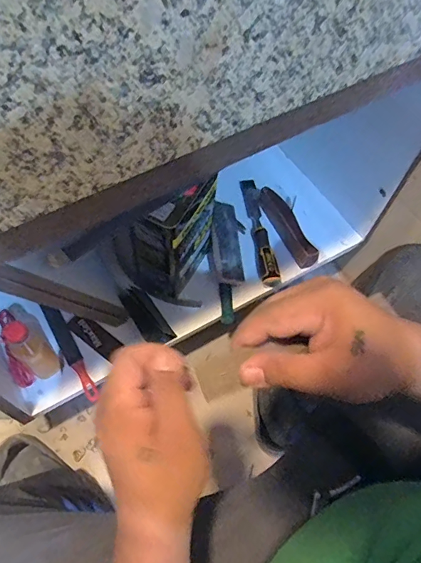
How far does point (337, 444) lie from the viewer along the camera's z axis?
0.420 metres

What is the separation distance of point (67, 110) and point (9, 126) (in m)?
0.037

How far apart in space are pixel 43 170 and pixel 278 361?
0.694 feet

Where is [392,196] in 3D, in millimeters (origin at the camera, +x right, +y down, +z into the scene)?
(357, -165, 869)

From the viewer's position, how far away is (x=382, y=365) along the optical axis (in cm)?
27.0

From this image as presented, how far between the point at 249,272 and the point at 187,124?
572mm

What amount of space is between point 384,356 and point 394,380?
23 millimetres

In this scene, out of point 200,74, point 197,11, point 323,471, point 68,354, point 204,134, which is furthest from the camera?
point 68,354

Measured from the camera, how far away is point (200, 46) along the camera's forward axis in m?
0.302

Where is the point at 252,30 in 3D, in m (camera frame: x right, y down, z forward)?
(0.029, -0.177, 0.317)

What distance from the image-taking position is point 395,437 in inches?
16.40

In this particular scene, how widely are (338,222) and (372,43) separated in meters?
0.605

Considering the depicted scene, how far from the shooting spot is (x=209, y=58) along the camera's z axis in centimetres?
31.4

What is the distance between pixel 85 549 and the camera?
35.3 cm

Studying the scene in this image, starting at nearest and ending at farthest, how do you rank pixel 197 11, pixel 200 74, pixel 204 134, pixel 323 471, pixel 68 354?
1. pixel 197 11
2. pixel 200 74
3. pixel 204 134
4. pixel 323 471
5. pixel 68 354

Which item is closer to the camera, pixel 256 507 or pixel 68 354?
pixel 256 507

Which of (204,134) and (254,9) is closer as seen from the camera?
(254,9)

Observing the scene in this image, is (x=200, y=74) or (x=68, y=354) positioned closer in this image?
(x=200, y=74)

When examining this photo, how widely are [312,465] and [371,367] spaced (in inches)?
7.44

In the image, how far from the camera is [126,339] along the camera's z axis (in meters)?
0.804

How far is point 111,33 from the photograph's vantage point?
0.850ft

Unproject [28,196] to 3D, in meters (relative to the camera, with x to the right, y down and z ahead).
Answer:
(-0.135, -0.062, 0.317)

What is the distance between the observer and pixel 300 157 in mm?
1042
